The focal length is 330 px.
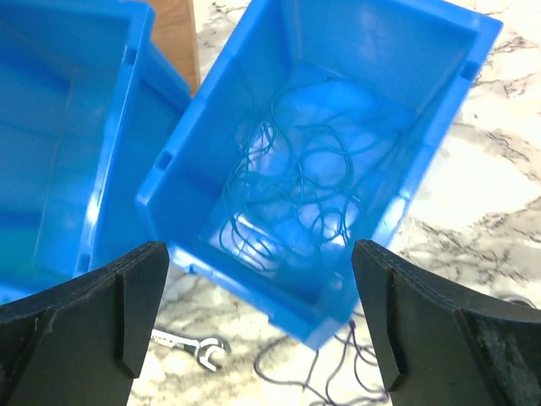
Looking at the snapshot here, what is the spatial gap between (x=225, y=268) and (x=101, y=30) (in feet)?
0.647

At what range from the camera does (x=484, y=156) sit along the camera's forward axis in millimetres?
295

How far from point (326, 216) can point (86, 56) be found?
248 mm

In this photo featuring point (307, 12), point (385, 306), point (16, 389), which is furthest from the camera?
point (307, 12)

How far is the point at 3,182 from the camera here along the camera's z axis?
284 mm

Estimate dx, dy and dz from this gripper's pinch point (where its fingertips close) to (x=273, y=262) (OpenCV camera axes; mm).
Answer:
(7, 33, 154)

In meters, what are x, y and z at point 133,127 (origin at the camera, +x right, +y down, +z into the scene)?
(-0.095, -0.053, 0.225)

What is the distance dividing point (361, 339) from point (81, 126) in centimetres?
33.6

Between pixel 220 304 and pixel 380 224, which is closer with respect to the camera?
pixel 380 224

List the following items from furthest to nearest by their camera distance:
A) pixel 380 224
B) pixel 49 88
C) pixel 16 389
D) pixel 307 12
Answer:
pixel 49 88 > pixel 307 12 > pixel 380 224 > pixel 16 389

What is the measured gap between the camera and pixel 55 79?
31.2cm

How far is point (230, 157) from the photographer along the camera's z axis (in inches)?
11.62

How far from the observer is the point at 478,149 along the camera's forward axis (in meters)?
0.296

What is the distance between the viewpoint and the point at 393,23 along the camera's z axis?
22.6 cm

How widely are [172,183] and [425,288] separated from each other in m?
0.180

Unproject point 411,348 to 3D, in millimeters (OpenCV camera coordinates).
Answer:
(38, 39, 91)

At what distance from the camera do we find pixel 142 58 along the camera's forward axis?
21.5 cm

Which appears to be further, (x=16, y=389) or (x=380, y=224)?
(x=380, y=224)

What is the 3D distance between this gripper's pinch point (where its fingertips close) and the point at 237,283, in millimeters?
113

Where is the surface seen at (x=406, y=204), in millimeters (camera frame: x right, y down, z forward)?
(77, 0, 190)

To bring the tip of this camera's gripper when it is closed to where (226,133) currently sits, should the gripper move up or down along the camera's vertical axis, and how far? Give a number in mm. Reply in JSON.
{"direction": "up", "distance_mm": 76}

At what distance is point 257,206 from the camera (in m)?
0.311

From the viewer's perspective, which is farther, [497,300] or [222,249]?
[222,249]

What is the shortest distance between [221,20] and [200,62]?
0.168ft

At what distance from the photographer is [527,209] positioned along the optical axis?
284mm

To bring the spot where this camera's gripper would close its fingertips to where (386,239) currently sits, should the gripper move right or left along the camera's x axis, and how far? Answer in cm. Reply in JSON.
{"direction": "right", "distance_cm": 7.1}

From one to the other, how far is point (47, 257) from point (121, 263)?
0.913ft
